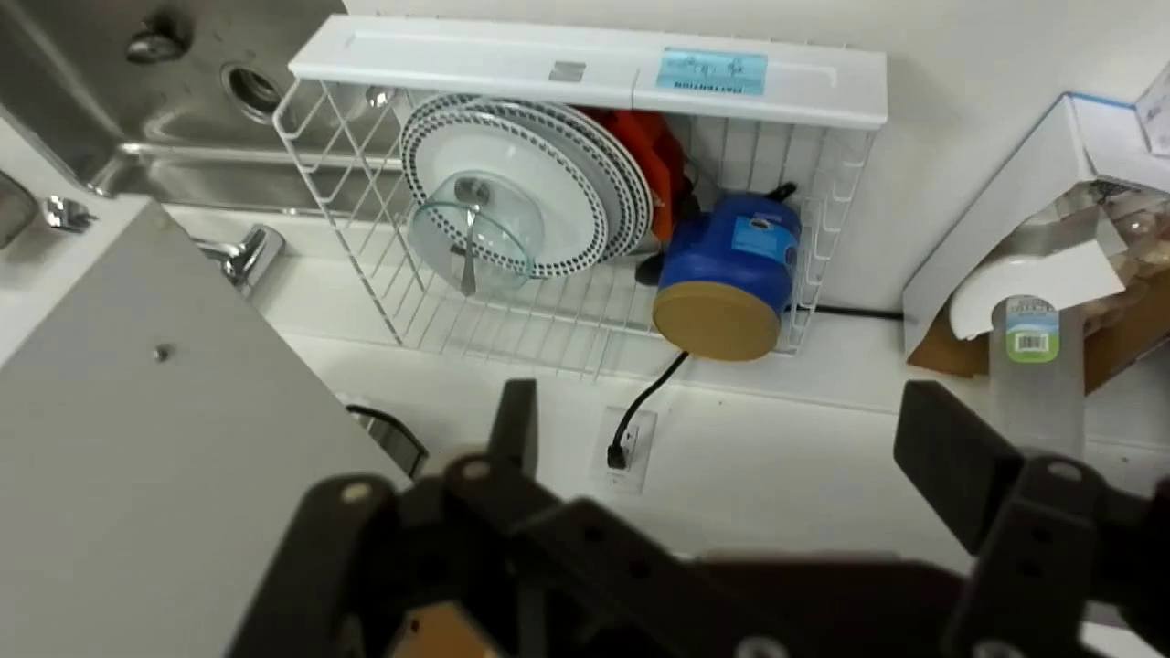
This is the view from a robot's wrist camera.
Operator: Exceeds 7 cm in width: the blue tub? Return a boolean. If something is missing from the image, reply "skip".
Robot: True
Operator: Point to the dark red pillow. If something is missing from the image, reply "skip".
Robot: skip
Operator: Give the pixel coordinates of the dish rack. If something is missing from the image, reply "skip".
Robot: x=586, y=68
